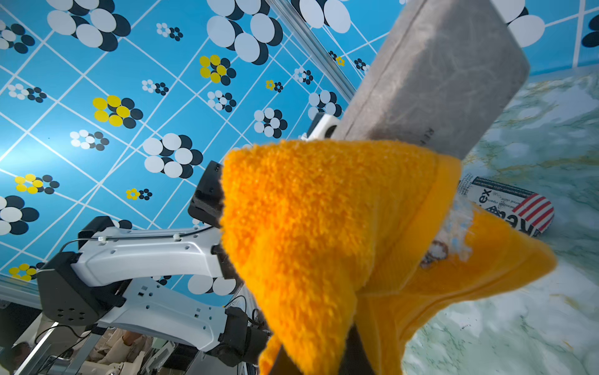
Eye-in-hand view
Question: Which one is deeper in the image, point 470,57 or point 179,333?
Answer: That would be point 179,333.

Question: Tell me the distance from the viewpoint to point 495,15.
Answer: Maybe 87 millimeters.

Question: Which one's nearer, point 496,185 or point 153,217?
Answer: Looks like point 496,185.

